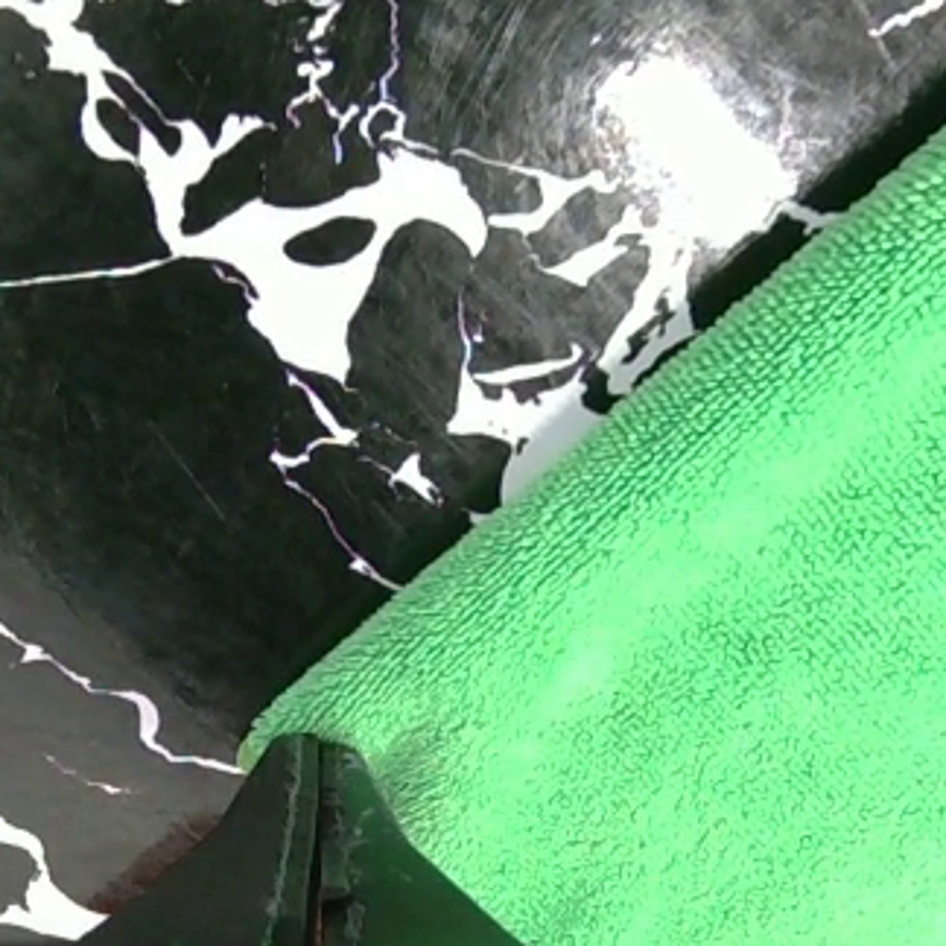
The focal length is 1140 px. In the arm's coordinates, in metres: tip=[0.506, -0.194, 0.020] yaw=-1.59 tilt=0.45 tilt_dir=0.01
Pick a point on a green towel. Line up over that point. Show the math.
Green towel: at (862, 664)
Going straight down, the gripper lands at: (323, 749)
Error right in the picture ≈ 0.066 m
Error up in the picture ≈ 0.019 m
Picture right, in the arm's axes = (cos(yaw), sin(yaw)) = (cos(-1.59), sin(-1.59)) = (-0.019, -1.000)
Picture up, in the arm's axes = (-sin(yaw), cos(yaw)) = (1.000, -0.019)
Move = error right · picture right + error up · picture up = 0.066 · (-0.019, -1.000) + 0.019 · (1.000, -0.019) = (0.018, -0.066) m
Target = tip + move = (0.506, -0.194) + (0.018, -0.066) = (0.524, -0.260) m
Distance to move = √(0.018² + (-0.066)²) = 0.068 m
Lined up already (within 0.02 m)? 0.068 ≥ 0.02, so no
